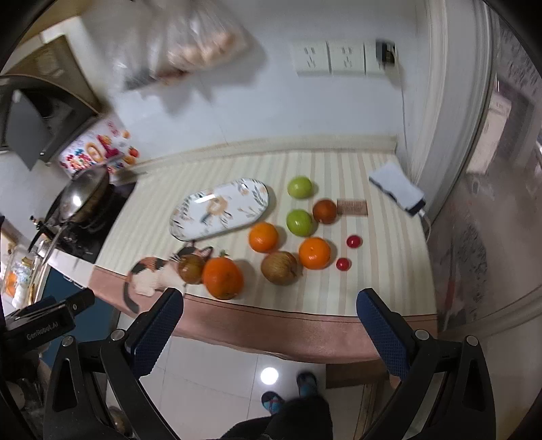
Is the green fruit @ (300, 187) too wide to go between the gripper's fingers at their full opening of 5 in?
Nope.
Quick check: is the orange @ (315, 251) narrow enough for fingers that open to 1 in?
Nope.
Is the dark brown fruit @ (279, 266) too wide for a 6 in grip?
Nope.
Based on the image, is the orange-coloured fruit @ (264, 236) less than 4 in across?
Yep.
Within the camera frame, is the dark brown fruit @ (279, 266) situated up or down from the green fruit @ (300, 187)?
Down.
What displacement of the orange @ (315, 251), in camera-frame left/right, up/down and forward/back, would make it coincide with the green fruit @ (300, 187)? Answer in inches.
0.5 in to the left, 5.5 in up, 3.7 in forward.
